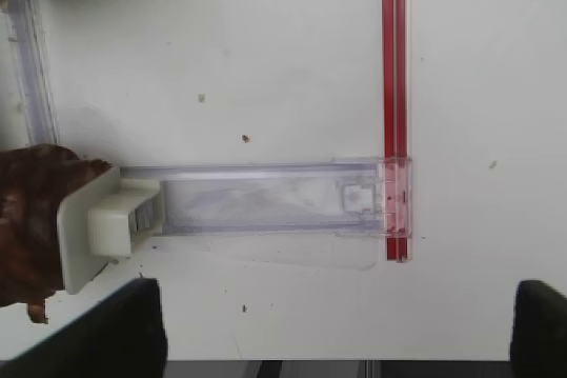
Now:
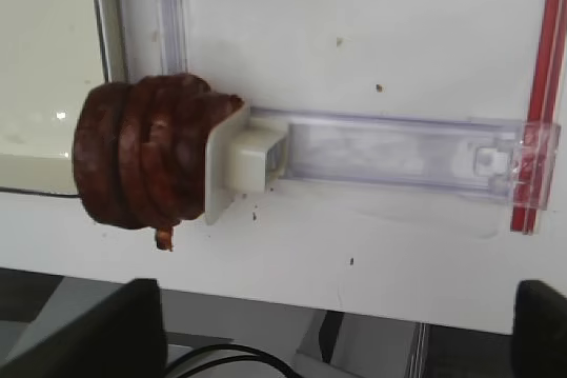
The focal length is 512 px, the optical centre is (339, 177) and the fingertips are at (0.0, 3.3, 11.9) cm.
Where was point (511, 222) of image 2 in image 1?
[386, 253]
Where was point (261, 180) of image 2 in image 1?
[126, 242]
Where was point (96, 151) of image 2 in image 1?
out of view
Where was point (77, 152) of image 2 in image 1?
out of view
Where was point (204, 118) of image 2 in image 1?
[56, 188]
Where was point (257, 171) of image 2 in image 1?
[120, 233]
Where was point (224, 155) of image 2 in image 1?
[84, 221]
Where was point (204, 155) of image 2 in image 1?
[56, 225]
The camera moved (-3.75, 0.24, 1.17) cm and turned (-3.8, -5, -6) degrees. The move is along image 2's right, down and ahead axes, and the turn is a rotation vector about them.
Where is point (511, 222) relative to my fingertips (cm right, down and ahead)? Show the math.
Match in image 1: (386, 253)
Lens distortion: small
Without the rotation = (386, 253) rotated by (3.8, 5, 6) degrees = (424, 226)
Shift in x = 424 - 511 = -87 px
Pixels from centre = 424 - 339 = 85 px
Depth = (focal length · move right - pixels from centre · move ahead) / shift = (512 · (-3.75) - 85 · 1.17) / (-87) = (-1920 - 99.45) / (-87) = -2019.45 / (-87) = 23.2 cm
Right of the camera = (x - centre x) · depth / focal length = (511 - 339) · 23.2 / 512 = 7.8 cm
Down from the camera = (y - centre y) · depth / focal length = (222 - 177) · 23.2 / 512 = 2.0 cm
Offset = (right, down, depth) - fingertips = (7.8, 2.0, 23.2) - (0.0, 3.3, 11.9) = (7.8, -1.3, 11.3) cm
Is that point where the fingertips would close? no
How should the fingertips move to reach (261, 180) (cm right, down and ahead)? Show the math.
Match in image 1: (126, 242)
Lens distortion: small
Without the rotation = (126, 242) rotated by (3.8, 5, 6) degrees = (174, 187)
Shift in x = 174 - 261 = -87 px
Pixels from centre = 174 - 339 = -165 px
Depth = (focal length · move right - pixels from centre · move ahead) / shift = (512 · (-3.75) - (-165) · 1.17) / (-87) = (-1920 - (-193.05)) / (-87) = -1726.95 / (-87) = 19.9 cm
Right of the camera = (x - centre x) · depth / focal length = (261 - 339) · 19.9 / 512 = -3.0 cm
Down from the camera = (y - centre y) · depth / focal length = (180 - 177) · 19.9 / 512 = 0.1 cm
Offset = (right, down, depth) - fingertips = (-3.0, 0.1, 19.9) - (0.0, 3.3, 11.9) = (-3.0, -3.2, 8.0) cm
Is that point where the fingertips would close? no
